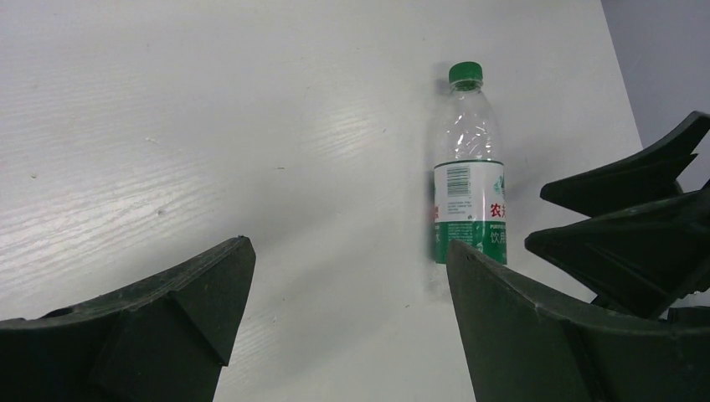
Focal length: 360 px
[request] Quick check: fingertips to the bottle seen at (469, 177), along the approach axis, how far?
[reply] 13.8 cm.
[request] left or right for the bottle seen at (469, 177)
[reply] Right.
